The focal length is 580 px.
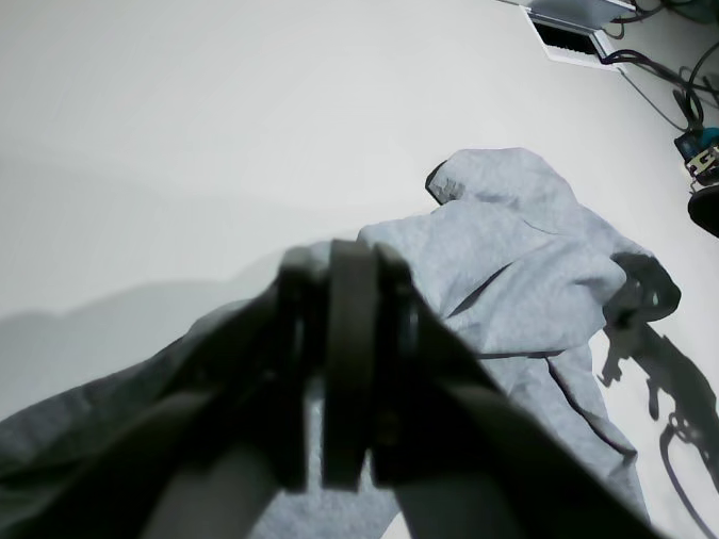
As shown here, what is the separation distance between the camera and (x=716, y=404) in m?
0.60

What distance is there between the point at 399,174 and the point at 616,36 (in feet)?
2.09

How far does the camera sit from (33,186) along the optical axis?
11.51 inches

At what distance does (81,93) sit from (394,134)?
0.23 m

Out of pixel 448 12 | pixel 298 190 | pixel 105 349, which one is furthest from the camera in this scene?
pixel 448 12

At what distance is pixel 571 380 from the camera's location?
431mm

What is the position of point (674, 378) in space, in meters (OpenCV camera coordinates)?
(0.308, 0.108, 0.574)

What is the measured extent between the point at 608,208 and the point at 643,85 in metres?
0.33

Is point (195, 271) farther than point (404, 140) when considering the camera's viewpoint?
No

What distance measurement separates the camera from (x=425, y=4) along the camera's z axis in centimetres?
61.3

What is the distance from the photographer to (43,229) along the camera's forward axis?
285 millimetres

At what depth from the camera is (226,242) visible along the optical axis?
33.8 centimetres

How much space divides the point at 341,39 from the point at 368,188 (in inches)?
5.92

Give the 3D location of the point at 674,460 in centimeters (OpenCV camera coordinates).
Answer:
(28.3, 17.3, 52.1)

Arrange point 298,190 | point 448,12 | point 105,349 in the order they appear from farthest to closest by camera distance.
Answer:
1. point 448,12
2. point 298,190
3. point 105,349

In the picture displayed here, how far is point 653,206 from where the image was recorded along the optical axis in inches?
27.95

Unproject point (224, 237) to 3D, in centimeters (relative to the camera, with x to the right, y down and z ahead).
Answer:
(-8.0, -1.8, 33.9)

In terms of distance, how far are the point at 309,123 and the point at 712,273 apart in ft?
1.81

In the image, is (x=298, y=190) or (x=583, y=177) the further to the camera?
(x=583, y=177)

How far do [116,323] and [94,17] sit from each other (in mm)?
206

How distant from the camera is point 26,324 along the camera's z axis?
26.1 cm

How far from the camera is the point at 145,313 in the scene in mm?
292

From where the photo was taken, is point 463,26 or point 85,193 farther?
point 463,26
